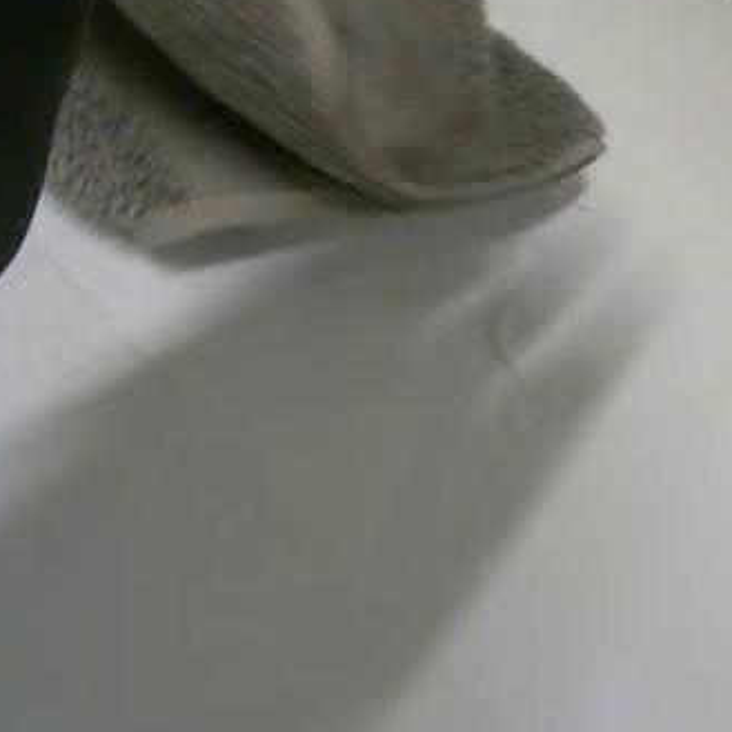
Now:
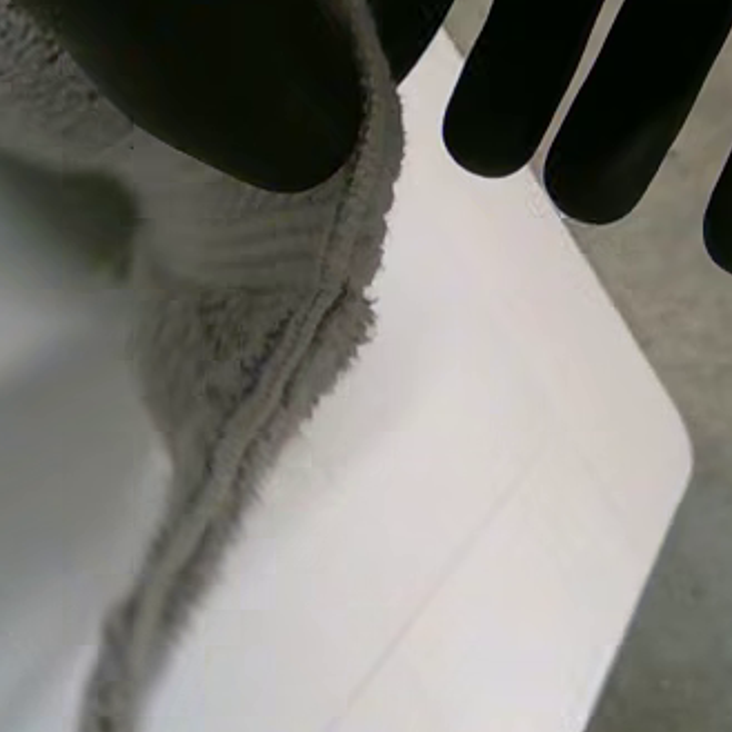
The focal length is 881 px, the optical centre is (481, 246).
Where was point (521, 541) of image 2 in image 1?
out of view
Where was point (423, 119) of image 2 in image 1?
out of view
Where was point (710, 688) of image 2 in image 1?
out of view
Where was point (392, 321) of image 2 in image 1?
out of view
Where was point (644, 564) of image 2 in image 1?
out of view
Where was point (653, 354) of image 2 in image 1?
out of view
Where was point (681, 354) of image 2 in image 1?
out of view
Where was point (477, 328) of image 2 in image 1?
out of view
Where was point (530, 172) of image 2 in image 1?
out of view
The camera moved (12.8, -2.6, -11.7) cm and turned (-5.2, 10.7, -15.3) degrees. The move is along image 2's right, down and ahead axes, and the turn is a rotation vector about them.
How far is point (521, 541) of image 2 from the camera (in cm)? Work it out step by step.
In image 1: out of view, so can't triangulate
Depth ≈ 52.2 cm
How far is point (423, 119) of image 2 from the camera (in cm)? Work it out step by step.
In image 1: out of view, so can't triangulate
Depth ≈ 62.8 cm
